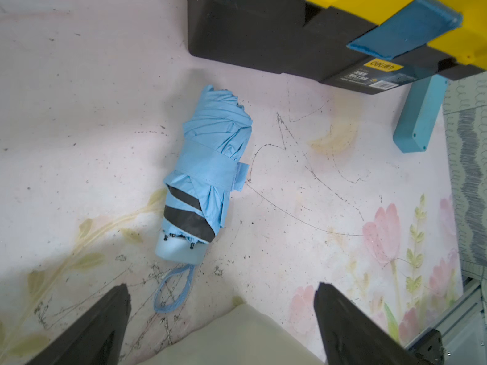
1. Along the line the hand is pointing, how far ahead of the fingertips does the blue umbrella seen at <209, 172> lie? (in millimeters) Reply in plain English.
Roughly 118 mm ahead of the tips.
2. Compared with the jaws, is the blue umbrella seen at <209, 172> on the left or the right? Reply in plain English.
Left.
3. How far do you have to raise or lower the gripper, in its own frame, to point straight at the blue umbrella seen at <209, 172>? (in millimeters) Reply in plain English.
About 4 mm up.
